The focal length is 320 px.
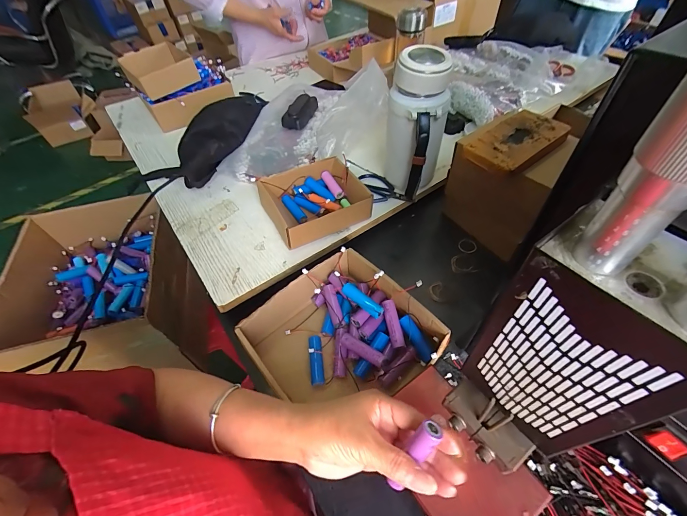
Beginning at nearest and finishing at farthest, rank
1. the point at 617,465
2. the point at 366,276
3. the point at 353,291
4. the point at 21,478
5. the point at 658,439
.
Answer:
the point at 21,478 < the point at 658,439 < the point at 617,465 < the point at 353,291 < the point at 366,276

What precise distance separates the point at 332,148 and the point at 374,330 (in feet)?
1.18

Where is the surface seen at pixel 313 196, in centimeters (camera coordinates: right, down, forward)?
(-5.7, -11.6, 59.1)

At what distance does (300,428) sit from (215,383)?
0.410ft

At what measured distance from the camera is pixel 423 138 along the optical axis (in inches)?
19.41

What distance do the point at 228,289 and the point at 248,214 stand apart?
0.577 feet

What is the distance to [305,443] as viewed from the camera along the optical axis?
0.834 feet

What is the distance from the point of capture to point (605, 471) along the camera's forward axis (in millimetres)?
301

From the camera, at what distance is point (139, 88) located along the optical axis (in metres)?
0.83

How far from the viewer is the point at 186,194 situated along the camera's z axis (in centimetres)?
65.8

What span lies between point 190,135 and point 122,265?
1.064 feet

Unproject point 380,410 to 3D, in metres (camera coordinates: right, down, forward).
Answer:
(0.031, 0.129, 0.269)

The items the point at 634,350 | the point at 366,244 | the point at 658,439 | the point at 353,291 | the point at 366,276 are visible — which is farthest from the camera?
the point at 366,244

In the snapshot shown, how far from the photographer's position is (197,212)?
0.62m

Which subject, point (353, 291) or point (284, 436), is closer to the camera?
point (284, 436)

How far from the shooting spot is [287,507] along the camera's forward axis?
0.33 meters

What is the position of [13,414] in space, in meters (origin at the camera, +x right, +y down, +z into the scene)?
(-0.191, 0.090, 0.183)

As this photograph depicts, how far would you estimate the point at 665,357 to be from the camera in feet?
0.33

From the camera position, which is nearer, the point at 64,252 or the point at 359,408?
the point at 359,408

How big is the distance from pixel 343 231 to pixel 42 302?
2.085 feet

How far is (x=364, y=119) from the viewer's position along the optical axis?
0.59 meters

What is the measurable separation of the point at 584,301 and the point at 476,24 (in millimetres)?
1153

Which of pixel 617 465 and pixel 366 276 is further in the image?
pixel 366 276
